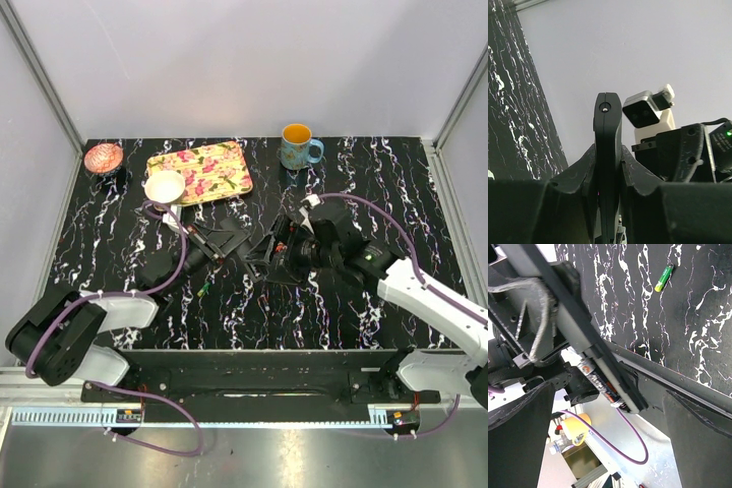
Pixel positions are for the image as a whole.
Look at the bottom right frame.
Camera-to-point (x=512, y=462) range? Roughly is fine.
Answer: 86 millimetres
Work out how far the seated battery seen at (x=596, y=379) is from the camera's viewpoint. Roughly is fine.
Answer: 146 millimetres
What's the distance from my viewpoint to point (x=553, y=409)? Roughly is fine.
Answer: 455 millimetres
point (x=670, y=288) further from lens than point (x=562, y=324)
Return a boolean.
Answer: True
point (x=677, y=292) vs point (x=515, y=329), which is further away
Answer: Point (x=677, y=292)
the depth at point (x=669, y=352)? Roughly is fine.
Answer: 371 millimetres
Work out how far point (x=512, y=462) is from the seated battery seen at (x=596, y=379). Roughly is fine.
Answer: 75 millimetres
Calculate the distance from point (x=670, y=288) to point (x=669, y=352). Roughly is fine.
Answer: 110 millimetres
